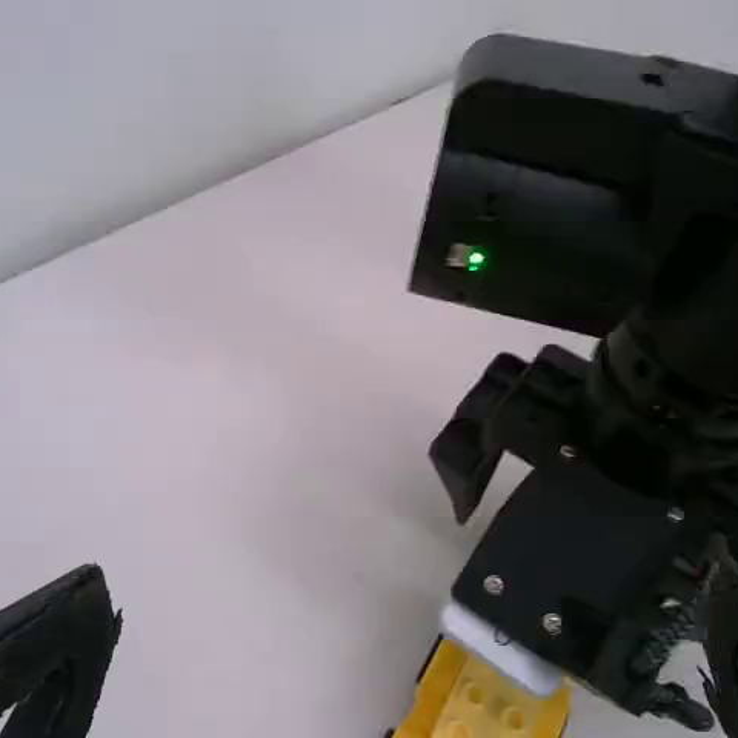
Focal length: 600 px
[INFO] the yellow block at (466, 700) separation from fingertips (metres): 0.154
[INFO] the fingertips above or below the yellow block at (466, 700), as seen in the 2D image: above
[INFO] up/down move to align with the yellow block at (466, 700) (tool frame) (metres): 0.133 down
